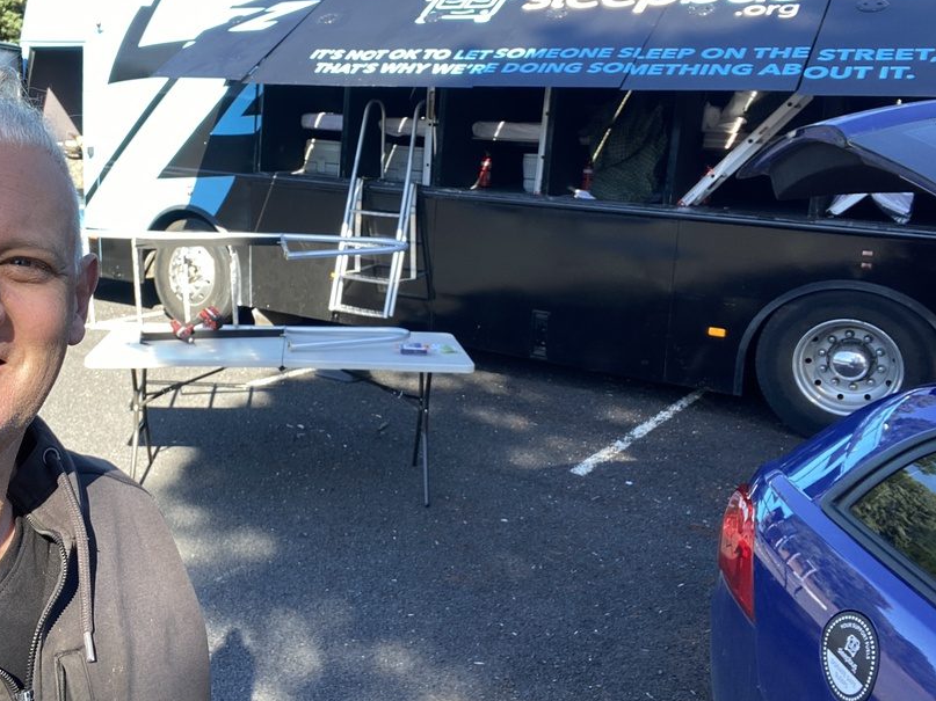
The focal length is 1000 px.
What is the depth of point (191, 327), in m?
5.625
